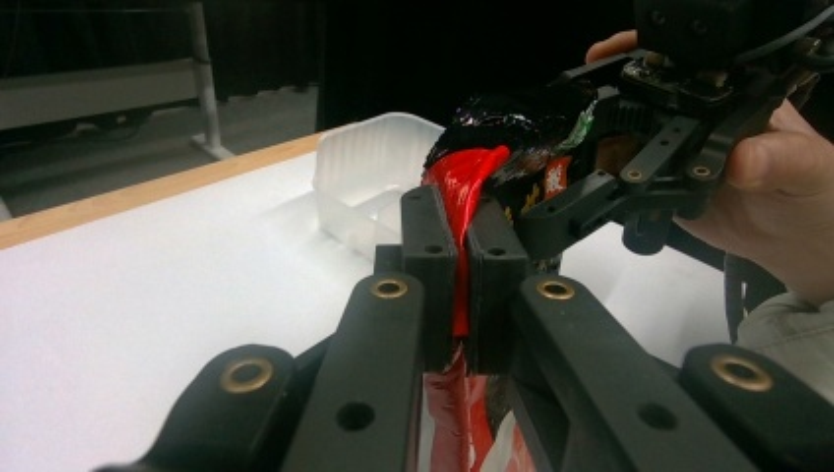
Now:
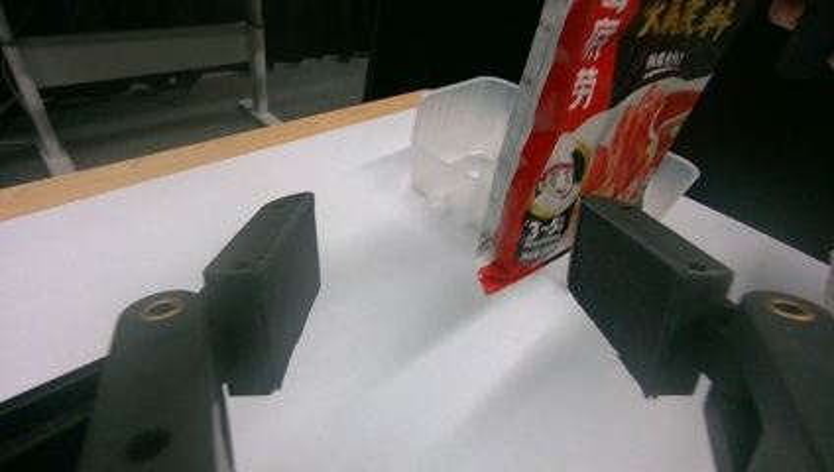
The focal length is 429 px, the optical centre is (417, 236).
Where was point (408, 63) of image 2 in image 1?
[356, 93]
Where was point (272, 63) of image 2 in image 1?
[226, 97]
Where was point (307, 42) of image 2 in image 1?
[262, 74]
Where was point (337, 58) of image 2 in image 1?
[293, 88]
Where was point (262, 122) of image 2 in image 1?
[215, 157]
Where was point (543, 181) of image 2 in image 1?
moved
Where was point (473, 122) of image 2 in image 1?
[385, 158]
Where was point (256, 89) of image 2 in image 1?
[208, 124]
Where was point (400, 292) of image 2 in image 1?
[292, 344]
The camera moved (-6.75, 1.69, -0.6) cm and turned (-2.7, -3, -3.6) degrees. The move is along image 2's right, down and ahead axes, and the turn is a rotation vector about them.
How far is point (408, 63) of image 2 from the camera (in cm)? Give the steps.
Same point in image 1: (356, 93)
Lens distortion: small
Corrected for the turn = (356, 93) rotated by (2.7, 3, 3.6) degrees = (388, 68)
Shift in x = 388 - 408 = -20 px
Pixels from centre = 388 - 417 = -29 px
Depth = (focal length * move right - pixels from centre * move ahead) / shift = (429 * (-6.75) - (-29) * (-0.6)) / (-20) = (-2895.75 - 17.4) / (-20) = -2913.15 / (-20) = 145.7 cm
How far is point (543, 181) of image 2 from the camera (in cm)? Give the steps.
Same point in image 1: it moved, so can't triangulate
Estimated depth: about 20.1 cm
